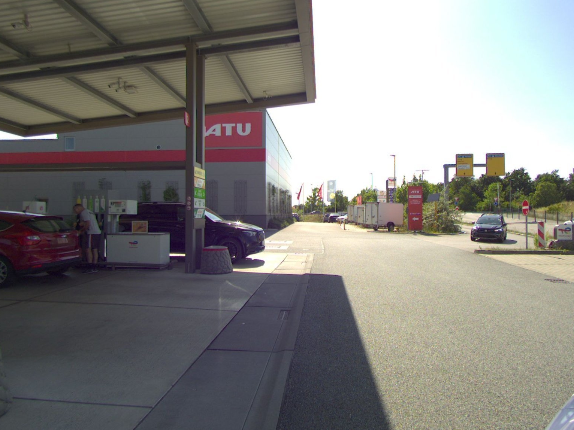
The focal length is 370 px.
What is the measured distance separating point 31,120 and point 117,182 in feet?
51.0

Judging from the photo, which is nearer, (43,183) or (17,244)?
(17,244)

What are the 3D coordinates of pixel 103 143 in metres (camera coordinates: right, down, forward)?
(-15.06, -5.64, 30.41)

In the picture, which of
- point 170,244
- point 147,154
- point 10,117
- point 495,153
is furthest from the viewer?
point 495,153

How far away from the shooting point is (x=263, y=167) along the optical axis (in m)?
29.2

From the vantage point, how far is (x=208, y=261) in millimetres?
9095

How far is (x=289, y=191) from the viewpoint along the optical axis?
4436 cm

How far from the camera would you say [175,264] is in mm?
10605

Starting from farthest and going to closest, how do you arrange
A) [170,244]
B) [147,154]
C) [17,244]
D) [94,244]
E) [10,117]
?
[147,154], [10,117], [170,244], [94,244], [17,244]

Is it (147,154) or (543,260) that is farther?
(147,154)

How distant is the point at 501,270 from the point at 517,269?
1.96ft

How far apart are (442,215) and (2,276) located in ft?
98.4

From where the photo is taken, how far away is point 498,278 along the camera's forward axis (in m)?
9.20

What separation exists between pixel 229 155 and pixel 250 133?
233 centimetres

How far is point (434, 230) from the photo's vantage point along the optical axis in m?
29.1

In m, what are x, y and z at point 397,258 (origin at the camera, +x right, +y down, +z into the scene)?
(3.85, 1.44, 12.94)

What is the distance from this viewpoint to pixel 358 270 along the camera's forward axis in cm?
997

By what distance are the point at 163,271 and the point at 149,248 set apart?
712 mm

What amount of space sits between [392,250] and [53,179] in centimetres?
2858

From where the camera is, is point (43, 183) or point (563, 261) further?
point (43, 183)

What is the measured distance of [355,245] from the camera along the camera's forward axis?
17.8 meters

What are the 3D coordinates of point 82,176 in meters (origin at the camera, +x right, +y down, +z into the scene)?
(-16.87, -3.03, 30.63)

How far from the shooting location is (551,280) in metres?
8.90
